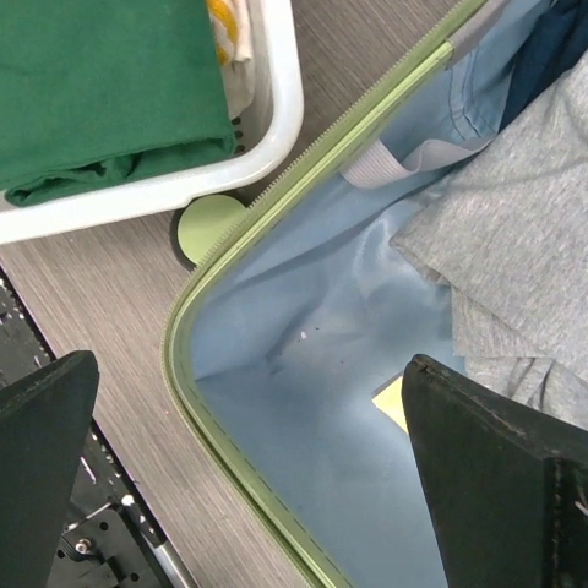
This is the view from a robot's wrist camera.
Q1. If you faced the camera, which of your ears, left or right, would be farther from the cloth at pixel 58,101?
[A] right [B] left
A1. B

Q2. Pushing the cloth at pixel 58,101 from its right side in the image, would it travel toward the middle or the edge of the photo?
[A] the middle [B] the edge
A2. B

